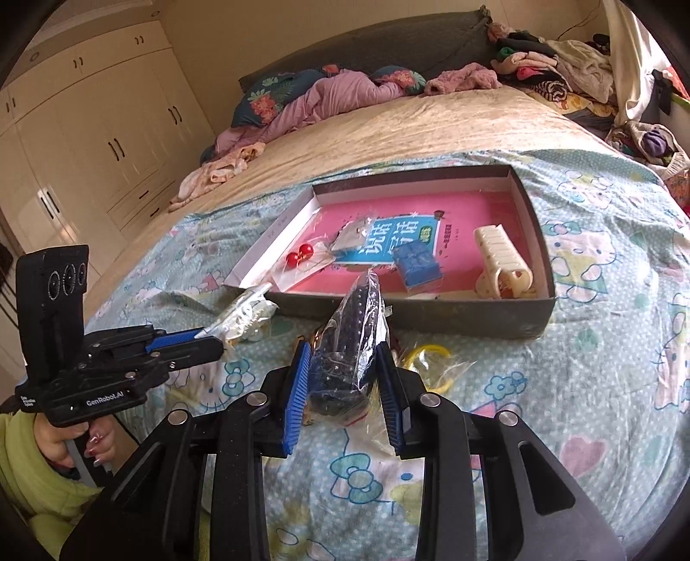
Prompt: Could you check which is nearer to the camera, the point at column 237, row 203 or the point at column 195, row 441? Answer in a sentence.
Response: In this photo, of the point at column 237, row 203 and the point at column 195, row 441, the one closer to the camera is the point at column 195, row 441.

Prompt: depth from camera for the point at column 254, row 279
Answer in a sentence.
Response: Judging by eye, the point at column 254, row 279 is 307 mm from the camera.

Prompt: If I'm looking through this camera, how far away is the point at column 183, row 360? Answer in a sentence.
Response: Along the camera's viewing axis, the point at column 183, row 360 is 147 mm out.

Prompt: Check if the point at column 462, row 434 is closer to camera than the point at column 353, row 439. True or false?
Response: True.

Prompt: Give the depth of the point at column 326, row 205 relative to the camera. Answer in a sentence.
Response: The point at column 326, row 205 has a depth from the camera of 411 mm.

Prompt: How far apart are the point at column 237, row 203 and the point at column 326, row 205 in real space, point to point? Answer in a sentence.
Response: The estimated distance from the point at column 326, row 205 to the point at column 237, row 203 is 302 mm.

